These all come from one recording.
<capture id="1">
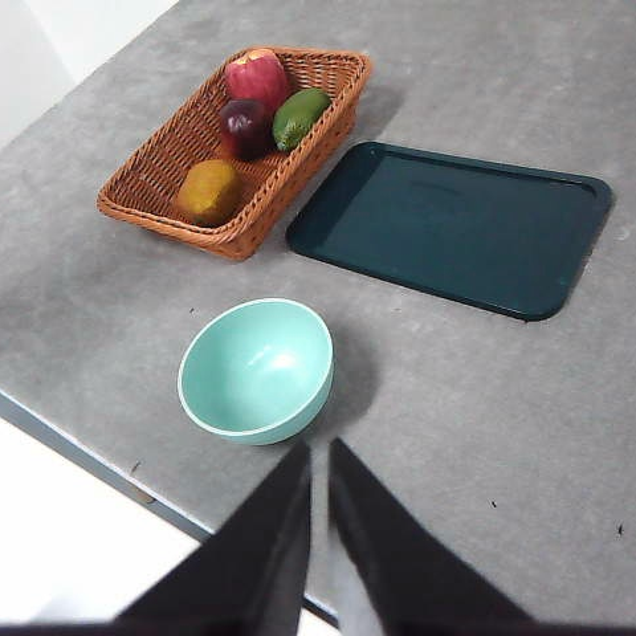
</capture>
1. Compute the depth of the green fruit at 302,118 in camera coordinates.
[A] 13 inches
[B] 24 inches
[B]
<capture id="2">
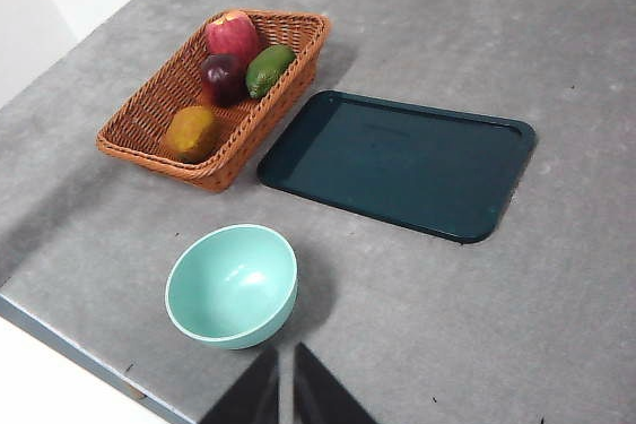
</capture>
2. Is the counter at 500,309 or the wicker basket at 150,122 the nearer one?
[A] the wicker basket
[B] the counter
[B]
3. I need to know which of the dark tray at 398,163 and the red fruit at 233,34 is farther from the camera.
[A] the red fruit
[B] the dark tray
[A]
